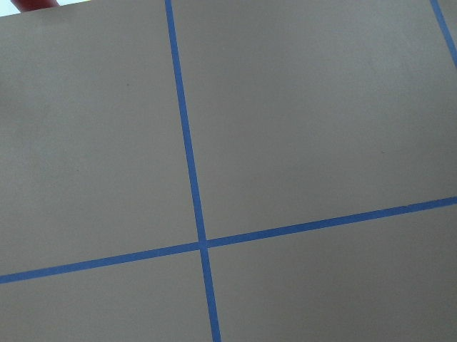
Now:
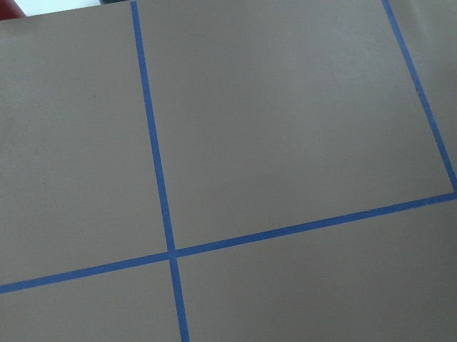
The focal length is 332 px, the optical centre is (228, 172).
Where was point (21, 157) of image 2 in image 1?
[56, 144]
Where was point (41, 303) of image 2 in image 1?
[74, 289]
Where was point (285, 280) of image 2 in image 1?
[318, 274]
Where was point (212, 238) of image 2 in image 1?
[243, 229]
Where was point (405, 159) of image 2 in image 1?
[447, 152]
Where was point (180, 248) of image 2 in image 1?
[211, 238]
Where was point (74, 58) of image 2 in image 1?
[108, 47]
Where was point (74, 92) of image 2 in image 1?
[107, 80]
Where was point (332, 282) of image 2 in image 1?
[367, 278]
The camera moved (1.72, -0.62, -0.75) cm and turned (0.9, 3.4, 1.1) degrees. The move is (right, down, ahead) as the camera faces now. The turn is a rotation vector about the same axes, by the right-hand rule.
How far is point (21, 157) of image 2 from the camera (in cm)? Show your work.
In image 1: (56, 144)
Lens distortion: small
Corrected for the turn = (56, 144) rotated by (-0.9, -3.4, -1.1) degrees = (30, 152)
Shift in x = 30 − 21 = 9 px, too small to triangulate
Estimated depth ≈ 46.0 cm
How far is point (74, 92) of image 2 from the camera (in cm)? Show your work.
In image 1: (107, 80)
Lens distortion: small
Corrected for the turn = (107, 80) rotated by (-0.9, -3.4, -1.1) degrees = (83, 86)
Shift in x = 83 − 74 = 9 px, too small to triangulate
Estimated depth ≈ 48.5 cm
